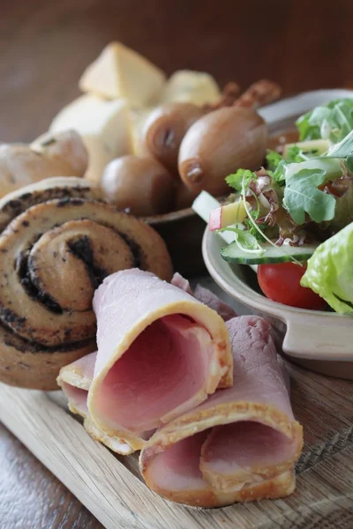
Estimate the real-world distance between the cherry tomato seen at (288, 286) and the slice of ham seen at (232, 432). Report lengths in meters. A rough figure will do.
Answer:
Roughly 0.06 meters
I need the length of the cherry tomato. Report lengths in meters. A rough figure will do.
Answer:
Roughly 0.03 meters
